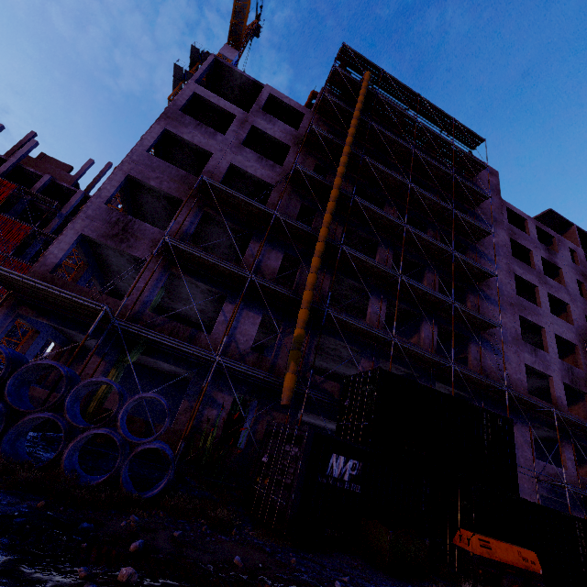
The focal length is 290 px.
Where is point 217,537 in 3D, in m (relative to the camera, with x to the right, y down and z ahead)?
(-1.56, 5.02, 6.05)

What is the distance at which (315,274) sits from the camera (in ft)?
45.2

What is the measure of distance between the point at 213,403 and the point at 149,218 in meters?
12.7

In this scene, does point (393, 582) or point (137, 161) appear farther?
point (137, 161)

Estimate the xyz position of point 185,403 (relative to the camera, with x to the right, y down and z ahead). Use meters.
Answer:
(-4.45, 4.52, 12.11)

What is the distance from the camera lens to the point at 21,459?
6.86 m

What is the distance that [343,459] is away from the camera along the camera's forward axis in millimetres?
8398

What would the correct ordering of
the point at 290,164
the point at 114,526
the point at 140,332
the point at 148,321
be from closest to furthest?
1. the point at 114,526
2. the point at 140,332
3. the point at 148,321
4. the point at 290,164

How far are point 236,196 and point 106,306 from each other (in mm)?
8456

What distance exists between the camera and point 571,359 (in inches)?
981

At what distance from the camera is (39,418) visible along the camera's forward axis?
714cm

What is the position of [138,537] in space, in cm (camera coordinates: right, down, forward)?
(-269, 426, 512)

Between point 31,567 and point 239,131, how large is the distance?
20.5 meters

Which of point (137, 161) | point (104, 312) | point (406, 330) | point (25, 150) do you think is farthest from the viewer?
point (25, 150)

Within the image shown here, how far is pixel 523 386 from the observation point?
2014 centimetres

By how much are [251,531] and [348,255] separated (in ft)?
41.4

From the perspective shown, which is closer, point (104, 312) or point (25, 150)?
point (104, 312)

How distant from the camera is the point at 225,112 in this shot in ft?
63.3

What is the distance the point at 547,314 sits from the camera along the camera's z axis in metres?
24.5

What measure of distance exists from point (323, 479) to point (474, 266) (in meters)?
18.8

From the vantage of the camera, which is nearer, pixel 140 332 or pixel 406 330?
pixel 140 332

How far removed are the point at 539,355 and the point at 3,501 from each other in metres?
29.0

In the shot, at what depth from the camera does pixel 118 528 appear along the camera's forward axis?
518 centimetres
